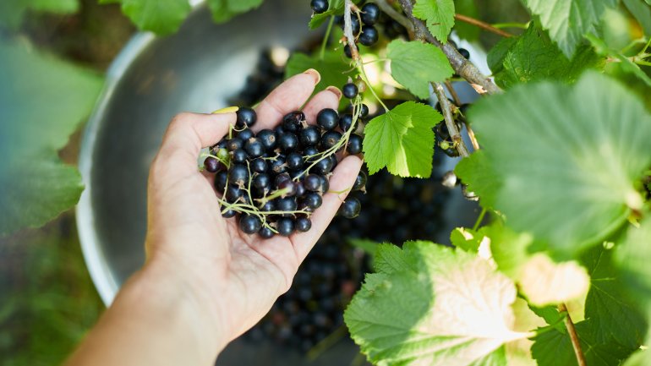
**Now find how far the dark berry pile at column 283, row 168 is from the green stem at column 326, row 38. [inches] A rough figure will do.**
Around 4 inches.

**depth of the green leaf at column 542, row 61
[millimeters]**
Around 388 millimeters.

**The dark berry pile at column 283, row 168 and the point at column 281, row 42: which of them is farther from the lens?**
The point at column 281, row 42.

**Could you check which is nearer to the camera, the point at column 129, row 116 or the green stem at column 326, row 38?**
The green stem at column 326, row 38.

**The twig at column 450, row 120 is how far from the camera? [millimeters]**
Around 404 millimeters.

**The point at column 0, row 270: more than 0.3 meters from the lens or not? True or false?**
True.

